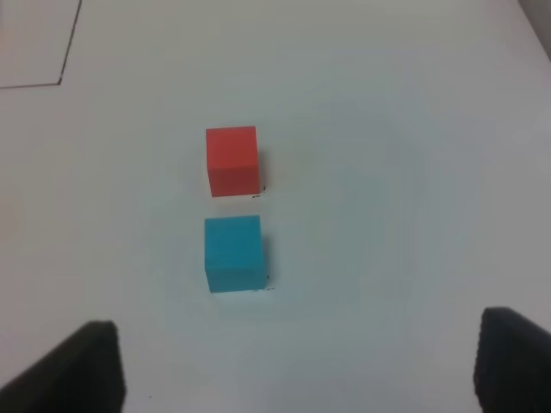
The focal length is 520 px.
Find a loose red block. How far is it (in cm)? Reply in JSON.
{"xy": [233, 160], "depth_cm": 40.2}
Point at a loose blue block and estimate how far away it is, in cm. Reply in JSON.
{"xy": [233, 251], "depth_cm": 35.9}
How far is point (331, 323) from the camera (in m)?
0.37
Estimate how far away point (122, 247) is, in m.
0.41
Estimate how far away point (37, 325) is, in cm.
37.1
